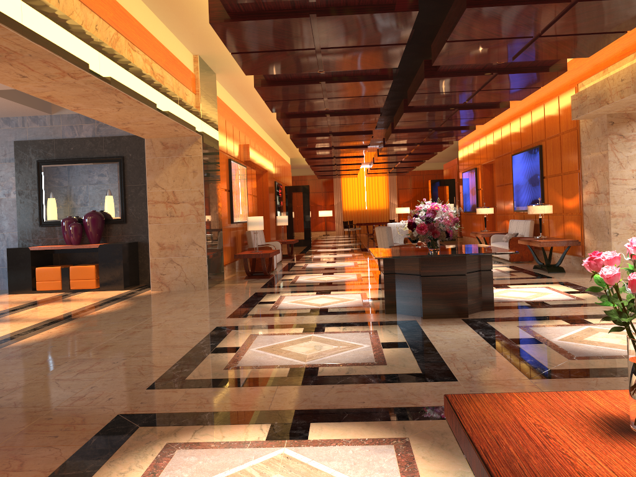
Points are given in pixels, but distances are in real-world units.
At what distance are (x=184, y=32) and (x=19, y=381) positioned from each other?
5922mm

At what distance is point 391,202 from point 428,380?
29.9 metres

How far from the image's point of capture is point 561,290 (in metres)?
8.05

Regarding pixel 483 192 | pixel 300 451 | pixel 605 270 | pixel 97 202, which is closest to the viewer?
pixel 605 270

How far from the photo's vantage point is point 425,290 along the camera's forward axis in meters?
6.31

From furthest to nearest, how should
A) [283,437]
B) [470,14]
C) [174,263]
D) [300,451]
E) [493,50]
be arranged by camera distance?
[174,263] → [493,50] → [470,14] → [283,437] → [300,451]

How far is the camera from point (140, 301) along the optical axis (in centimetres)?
865

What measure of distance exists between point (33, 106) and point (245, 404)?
892 cm

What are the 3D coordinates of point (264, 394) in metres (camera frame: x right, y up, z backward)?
(-0.37, -1.25, -3.85)

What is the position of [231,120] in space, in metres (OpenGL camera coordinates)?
(-2.03, 2.26, -12.91)

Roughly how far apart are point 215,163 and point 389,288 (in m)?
5.29

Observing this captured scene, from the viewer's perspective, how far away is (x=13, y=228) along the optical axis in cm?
1106

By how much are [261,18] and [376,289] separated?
4.85m

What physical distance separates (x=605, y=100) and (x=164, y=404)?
784 centimetres

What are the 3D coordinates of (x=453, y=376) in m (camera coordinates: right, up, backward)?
(1.01, -1.19, -4.10)

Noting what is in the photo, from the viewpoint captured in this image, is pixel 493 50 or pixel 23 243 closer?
pixel 493 50

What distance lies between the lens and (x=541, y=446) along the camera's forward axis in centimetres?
161

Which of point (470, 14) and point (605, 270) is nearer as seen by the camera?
point (605, 270)

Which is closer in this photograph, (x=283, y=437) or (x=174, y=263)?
(x=283, y=437)

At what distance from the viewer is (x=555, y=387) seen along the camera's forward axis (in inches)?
147

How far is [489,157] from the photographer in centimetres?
1631

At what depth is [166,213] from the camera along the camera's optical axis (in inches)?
387

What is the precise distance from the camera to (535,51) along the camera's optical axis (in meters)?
7.24
